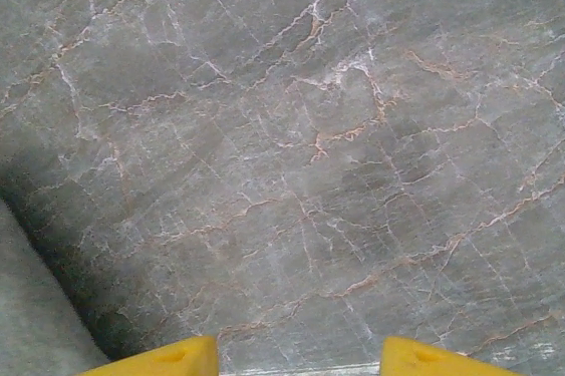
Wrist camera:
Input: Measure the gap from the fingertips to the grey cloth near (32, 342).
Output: My estimate: 16.2 centimetres.
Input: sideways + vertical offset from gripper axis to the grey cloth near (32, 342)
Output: You'd move 12.9 centimetres to the left and 6.8 centimetres down.
